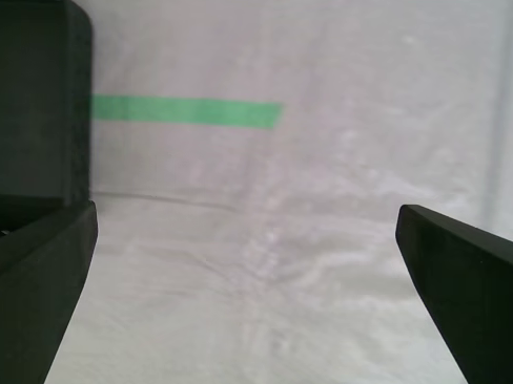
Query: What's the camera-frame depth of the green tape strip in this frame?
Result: about 12.2 inches
